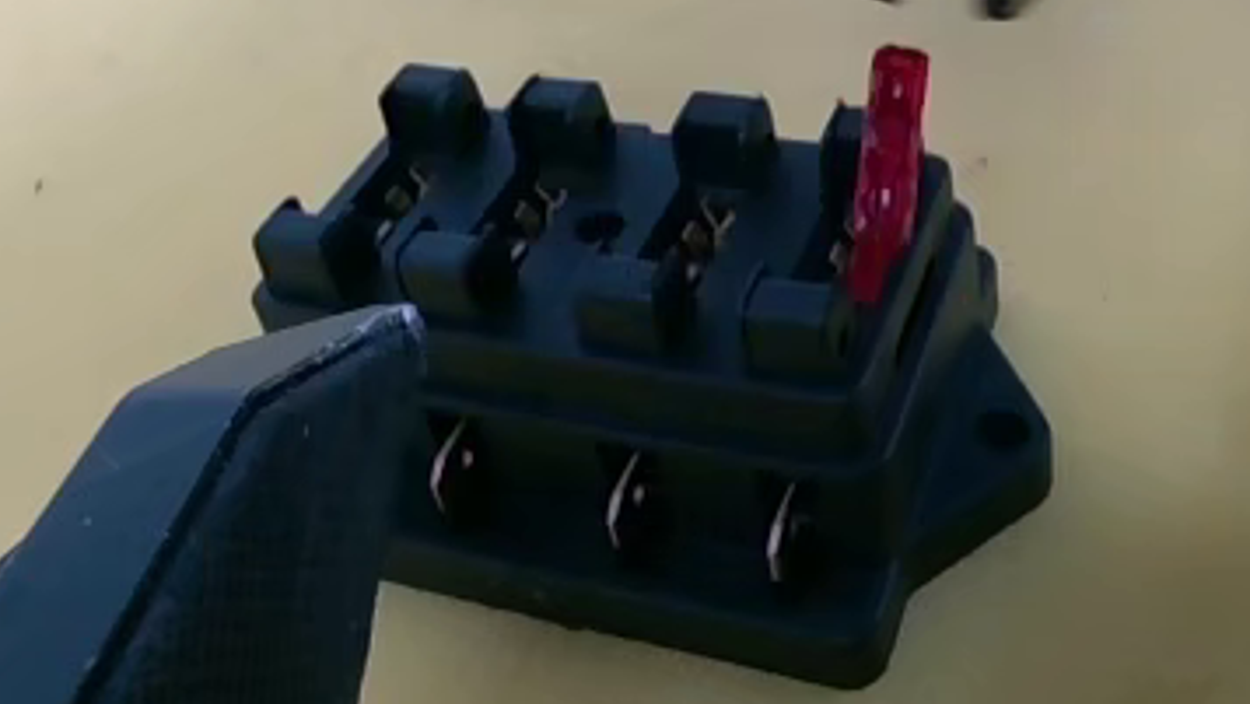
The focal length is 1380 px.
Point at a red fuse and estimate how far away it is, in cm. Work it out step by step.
Pixel: (887, 159)
Opposite edges: (873, 307), (902, 46)
Apparent size = √((902 - 873)² + (307 - 46)²) = 263 px
Actual size ≈ 2.3 cm
Distance = focal length · actual size / apparent size = 1380 · 2.3 / 263 = 12.1 cm
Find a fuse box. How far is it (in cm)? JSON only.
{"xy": [639, 387], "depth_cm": 12.4}
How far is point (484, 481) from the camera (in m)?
0.14
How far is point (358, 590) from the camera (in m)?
0.09
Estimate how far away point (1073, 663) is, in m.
0.12
